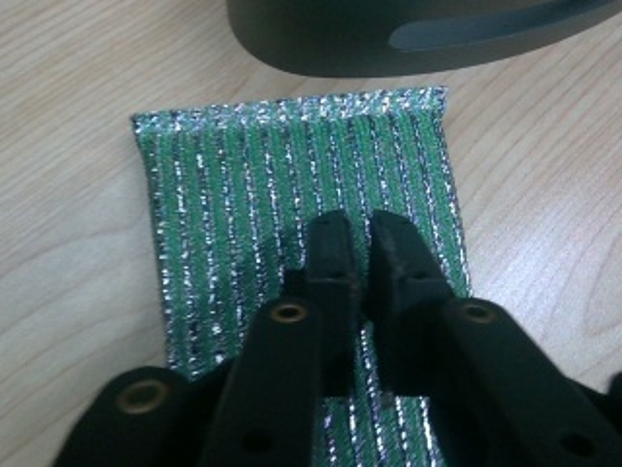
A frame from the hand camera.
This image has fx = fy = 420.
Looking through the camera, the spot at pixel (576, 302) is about 13 centimeters away.
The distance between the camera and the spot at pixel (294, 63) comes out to 14 centimeters.
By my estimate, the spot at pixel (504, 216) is 13 centimeters from the camera.
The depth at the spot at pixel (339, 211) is 11 centimeters.
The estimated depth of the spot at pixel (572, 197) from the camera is 14 centimeters.
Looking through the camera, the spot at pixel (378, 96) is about 12 centimeters away.
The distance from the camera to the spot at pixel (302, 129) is 12 centimeters.
